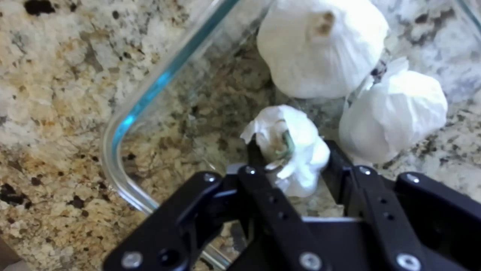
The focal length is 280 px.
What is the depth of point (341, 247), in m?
0.084
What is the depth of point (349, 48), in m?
0.125
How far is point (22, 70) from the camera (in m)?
0.177
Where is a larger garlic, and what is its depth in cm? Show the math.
Position in the image: (396, 113)
Endpoints: (365, 92), (418, 141)
Apparent size = √((418 − 365)² + (141 − 92)²) = 72 px
True size ≈ 3.5 cm
Depth = focal length × true size / apparent size = 280 × 3.5 / 72 = 13.6 cm
